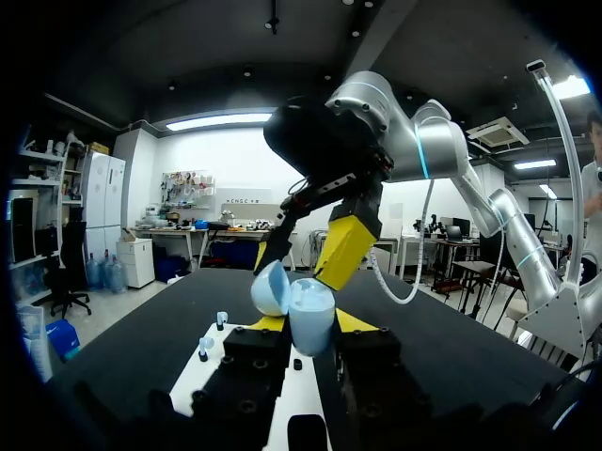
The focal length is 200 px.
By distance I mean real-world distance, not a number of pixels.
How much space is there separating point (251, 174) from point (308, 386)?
314.3cm

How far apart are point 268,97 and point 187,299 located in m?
3.225

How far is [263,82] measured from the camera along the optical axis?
2.309 metres

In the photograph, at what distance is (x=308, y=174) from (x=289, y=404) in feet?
0.779

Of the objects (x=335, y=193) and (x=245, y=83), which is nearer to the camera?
(x=335, y=193)

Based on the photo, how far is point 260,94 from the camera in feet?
8.103

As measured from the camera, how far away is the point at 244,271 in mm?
643

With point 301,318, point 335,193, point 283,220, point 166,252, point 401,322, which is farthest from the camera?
point 166,252

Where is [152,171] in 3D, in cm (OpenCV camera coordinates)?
(-305.6, -122.9, 266.0)

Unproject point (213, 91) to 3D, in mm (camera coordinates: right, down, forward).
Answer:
(-1617, -2303, 2207)

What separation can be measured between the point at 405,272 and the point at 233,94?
4277mm

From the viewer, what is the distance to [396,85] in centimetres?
232.0

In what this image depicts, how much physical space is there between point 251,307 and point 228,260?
2.437 meters

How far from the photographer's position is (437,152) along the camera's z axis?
23.9 centimetres

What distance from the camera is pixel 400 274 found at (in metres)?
2.938

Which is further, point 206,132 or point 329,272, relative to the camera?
point 206,132

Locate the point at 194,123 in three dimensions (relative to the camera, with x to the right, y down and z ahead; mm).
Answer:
(-1917, -1797, 2342)

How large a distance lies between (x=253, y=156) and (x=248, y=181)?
43.4 cm

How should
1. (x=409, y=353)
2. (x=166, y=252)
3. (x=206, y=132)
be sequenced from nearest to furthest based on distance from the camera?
1. (x=409, y=353)
2. (x=166, y=252)
3. (x=206, y=132)

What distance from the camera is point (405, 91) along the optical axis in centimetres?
240.1

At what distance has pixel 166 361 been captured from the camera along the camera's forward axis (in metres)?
0.165

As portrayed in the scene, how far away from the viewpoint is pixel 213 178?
2823 millimetres
